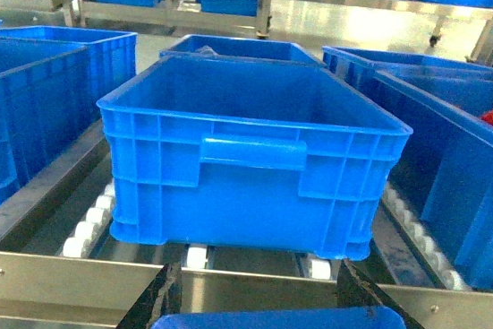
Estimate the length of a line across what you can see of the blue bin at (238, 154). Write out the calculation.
Physical span ≈ 28.6 cm
Opposite edges: (110, 144), (391, 167)
Span in pixels = √((391 − 110)² + (167 − 144)²) = 282 px
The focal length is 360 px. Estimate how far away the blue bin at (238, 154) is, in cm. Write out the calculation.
Distance = focal length × physical span ÷ span in pixels = 360 × 28.6 ÷ 282 = 36.5 cm
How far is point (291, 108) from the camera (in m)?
0.748
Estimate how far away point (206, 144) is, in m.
0.345
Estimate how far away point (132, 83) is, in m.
0.445
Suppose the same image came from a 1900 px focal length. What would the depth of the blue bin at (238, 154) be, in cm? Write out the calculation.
Distance = focal length × physical span ÷ span in pixels = 1900 × 28.6 ÷ 282 = 192.7 cm
